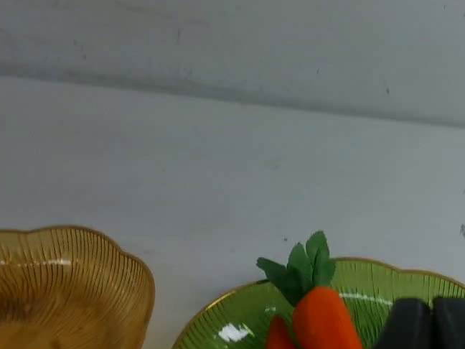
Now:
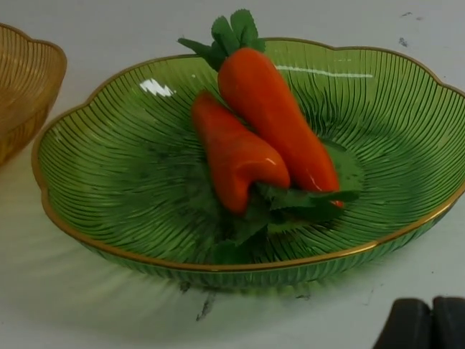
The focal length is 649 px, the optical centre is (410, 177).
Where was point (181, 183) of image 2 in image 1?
out of view
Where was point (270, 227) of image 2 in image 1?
out of view
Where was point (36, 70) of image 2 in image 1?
[128, 288]
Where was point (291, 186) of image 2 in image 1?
out of view
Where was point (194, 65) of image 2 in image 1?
[270, 290]
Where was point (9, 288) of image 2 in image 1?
out of view
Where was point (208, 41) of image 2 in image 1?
[281, 223]
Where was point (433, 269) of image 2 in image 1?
out of view
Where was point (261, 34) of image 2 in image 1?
[331, 212]
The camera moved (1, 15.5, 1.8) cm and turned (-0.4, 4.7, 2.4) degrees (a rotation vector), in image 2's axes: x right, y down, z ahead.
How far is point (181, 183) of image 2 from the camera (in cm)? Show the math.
Same point in image 1: out of view, so can't triangulate
Depth ≈ 38.4 cm
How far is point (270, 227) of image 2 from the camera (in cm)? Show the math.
Same point in image 1: out of view, so can't triangulate
Depth ≈ 35.5 cm
